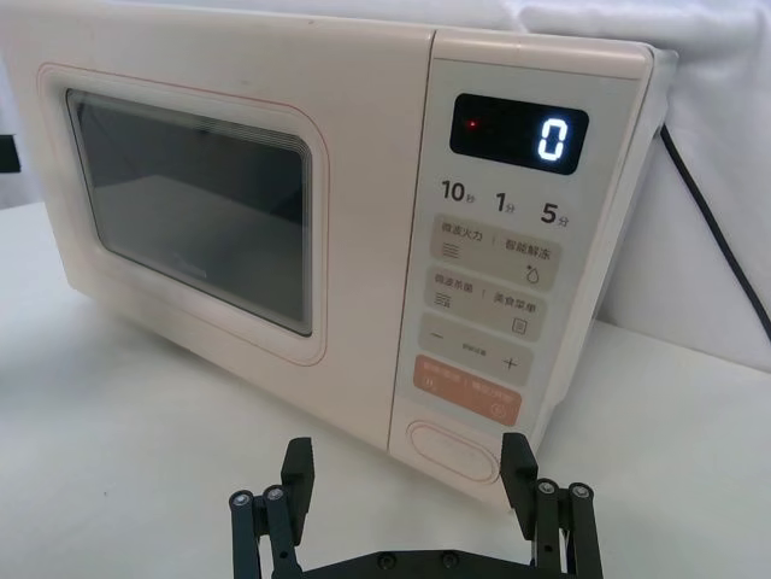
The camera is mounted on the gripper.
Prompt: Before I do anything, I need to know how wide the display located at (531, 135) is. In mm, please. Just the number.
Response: 23

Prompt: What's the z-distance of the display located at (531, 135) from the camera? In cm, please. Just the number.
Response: 18.3

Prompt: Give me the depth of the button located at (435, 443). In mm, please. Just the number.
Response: 276

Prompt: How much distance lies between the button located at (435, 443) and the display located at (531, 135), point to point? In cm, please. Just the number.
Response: 17.6

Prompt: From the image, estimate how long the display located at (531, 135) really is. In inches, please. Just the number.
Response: 2.1

